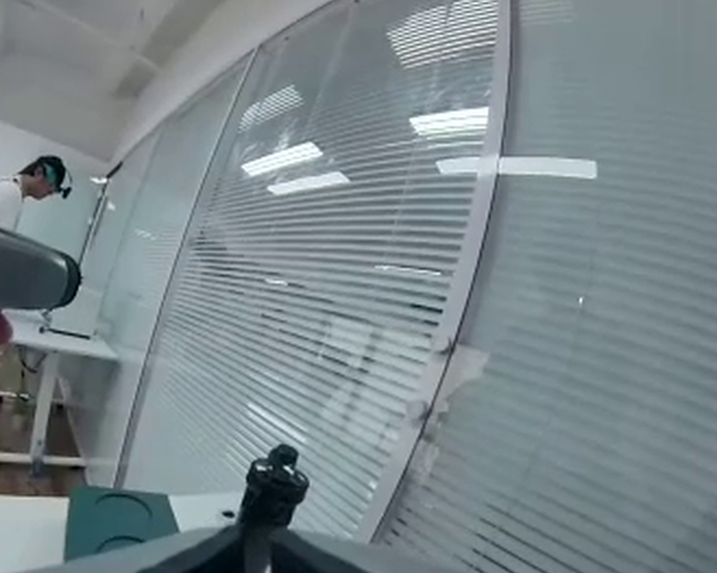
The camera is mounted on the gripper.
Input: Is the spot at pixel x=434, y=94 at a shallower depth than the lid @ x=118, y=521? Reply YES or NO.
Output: NO.
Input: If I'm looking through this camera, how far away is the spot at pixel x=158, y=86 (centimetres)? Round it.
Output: 230 cm.
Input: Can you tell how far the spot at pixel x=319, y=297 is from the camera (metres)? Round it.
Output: 0.69 m.
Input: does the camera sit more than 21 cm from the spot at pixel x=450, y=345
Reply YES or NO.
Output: YES.
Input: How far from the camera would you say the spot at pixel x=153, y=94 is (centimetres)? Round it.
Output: 227 cm.
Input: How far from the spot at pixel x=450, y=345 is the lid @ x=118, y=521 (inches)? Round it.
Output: 21 in.
